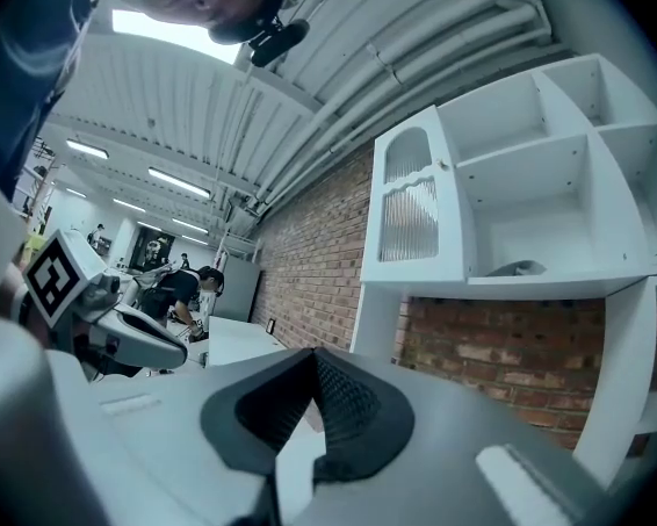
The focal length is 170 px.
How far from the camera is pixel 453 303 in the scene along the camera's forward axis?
0.56 meters

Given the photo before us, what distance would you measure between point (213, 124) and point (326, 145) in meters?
1.52

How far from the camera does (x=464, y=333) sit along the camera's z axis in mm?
500

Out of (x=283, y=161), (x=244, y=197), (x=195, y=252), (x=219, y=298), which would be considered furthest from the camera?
(x=195, y=252)

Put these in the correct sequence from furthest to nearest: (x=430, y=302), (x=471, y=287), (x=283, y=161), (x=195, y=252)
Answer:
(x=195, y=252)
(x=283, y=161)
(x=430, y=302)
(x=471, y=287)

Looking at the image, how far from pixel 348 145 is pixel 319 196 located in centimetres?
55.2

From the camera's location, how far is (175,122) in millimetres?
1400

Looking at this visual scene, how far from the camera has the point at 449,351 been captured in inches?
20.49

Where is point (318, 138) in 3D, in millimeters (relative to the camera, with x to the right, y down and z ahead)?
(-80, -1190, 1458)

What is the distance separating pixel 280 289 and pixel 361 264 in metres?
1.07

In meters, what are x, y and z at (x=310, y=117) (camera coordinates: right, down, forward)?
(-0.140, -1.267, 1.253)

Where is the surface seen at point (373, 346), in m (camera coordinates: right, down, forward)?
(0.153, 0.282, 0.554)

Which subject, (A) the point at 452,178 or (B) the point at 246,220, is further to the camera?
(B) the point at 246,220

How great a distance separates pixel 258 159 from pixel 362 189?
182.1cm

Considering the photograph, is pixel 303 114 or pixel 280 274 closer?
pixel 303 114

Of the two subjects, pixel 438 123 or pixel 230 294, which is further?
pixel 230 294

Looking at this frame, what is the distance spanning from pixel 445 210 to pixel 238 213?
12.030 feet

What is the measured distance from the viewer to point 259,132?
5.526 feet

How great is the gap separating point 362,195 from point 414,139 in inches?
25.44

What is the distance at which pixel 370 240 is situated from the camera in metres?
0.55

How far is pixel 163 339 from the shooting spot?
0.436ft

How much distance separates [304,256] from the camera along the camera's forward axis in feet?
5.11

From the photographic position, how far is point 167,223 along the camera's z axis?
367.7cm
